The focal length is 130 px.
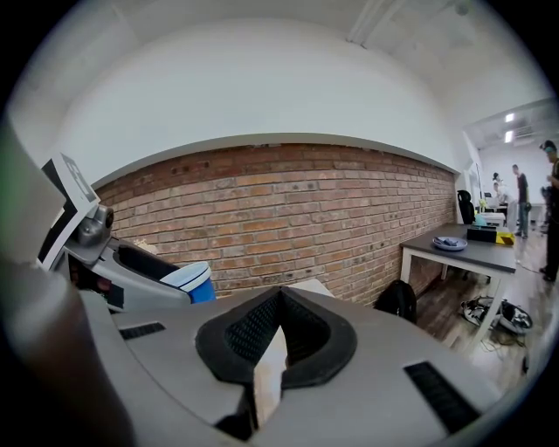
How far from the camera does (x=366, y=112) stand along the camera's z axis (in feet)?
1.90

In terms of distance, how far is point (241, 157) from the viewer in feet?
2.08

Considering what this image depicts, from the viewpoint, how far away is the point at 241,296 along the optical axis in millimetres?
90

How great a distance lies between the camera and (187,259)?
613 millimetres

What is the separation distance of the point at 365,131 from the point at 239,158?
0.71m

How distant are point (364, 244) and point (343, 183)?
40.9 cm

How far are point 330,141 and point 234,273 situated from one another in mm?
873

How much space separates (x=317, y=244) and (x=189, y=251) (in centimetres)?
69.3

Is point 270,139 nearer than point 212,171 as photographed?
Yes

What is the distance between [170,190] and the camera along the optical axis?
1.920 feet

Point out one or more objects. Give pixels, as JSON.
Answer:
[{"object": "blue container", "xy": [194, 281]}]

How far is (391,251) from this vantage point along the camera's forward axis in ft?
2.62

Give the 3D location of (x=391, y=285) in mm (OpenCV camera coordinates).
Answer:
(829, 477, 757)

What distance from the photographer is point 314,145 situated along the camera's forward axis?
68.1 centimetres

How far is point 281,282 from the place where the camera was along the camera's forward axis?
2.265 feet

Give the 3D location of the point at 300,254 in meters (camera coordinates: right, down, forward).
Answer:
(0.109, 0.175, 0.698)
